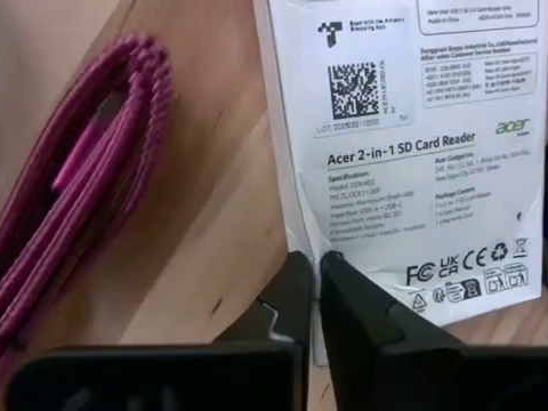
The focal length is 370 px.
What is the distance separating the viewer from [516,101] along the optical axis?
0.390 feet

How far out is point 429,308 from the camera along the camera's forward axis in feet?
0.405

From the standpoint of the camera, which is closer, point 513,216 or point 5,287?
point 5,287

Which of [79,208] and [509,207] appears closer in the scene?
[79,208]

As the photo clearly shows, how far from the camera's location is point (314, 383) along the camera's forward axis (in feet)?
0.402

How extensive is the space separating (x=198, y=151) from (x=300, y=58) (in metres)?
0.038

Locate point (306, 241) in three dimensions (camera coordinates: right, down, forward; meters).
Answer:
(0.010, 0.011, 0.111)

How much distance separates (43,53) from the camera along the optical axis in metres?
0.088

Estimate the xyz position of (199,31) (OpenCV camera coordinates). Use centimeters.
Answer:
(-1.9, -4.5, 9.5)

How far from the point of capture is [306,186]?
0.108m

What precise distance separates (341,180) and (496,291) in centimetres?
7.3

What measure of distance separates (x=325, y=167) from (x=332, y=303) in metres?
0.042

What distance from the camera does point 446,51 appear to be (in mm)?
111

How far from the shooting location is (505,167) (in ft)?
0.399

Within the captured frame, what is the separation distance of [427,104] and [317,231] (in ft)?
0.169

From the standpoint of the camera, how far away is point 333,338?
8.3 cm
